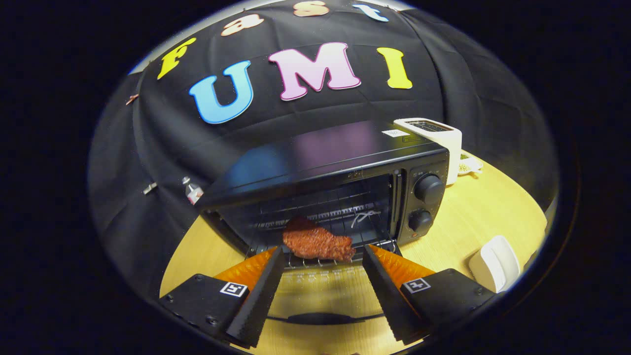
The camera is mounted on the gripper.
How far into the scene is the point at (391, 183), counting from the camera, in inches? It's about 6.4 inches away.
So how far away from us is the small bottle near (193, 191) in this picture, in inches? About 15.3 inches.
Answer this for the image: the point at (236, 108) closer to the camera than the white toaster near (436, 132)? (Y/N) N.
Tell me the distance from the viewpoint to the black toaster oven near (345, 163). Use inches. Estimated at 6.3 inches.
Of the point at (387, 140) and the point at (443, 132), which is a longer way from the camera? Looks like the point at (443, 132).
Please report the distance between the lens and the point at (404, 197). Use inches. Close to 6.7 inches.
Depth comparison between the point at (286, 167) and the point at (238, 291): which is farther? I'd go with the point at (286, 167).
